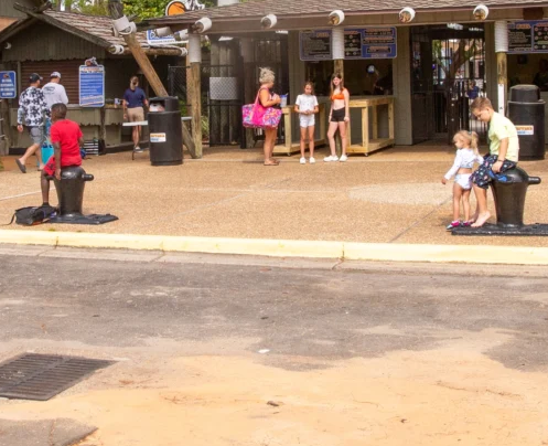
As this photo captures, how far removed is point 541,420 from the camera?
574cm

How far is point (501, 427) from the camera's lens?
18.5 ft

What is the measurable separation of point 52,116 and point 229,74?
9.99 meters

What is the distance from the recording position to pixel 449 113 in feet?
75.4

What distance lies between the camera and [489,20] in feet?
58.5

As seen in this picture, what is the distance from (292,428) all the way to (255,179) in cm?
1070

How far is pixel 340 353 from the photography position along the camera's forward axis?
7.18 meters

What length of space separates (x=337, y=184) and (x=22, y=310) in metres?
7.33

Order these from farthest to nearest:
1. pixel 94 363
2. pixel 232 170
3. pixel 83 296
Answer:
pixel 232 170
pixel 83 296
pixel 94 363

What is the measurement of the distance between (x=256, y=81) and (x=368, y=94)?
7.55 ft

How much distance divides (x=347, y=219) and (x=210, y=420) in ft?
22.0

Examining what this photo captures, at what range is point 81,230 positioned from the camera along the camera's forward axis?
39.6 ft

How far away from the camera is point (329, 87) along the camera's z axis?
21370 mm

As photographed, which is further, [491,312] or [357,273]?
[357,273]

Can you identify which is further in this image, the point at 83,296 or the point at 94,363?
the point at 83,296

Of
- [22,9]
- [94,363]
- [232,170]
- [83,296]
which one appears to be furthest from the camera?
[22,9]

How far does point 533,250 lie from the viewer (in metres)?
10.2

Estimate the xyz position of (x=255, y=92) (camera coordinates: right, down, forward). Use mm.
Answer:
(-373, -2609, 21858)

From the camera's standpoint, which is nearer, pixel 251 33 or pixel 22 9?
pixel 251 33

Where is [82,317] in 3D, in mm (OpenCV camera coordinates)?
(-1457, 713, 8398)

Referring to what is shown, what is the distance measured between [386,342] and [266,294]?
1.90 metres

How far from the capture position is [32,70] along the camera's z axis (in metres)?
24.0

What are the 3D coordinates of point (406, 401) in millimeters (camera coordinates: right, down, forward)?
(717, 962, 6113)
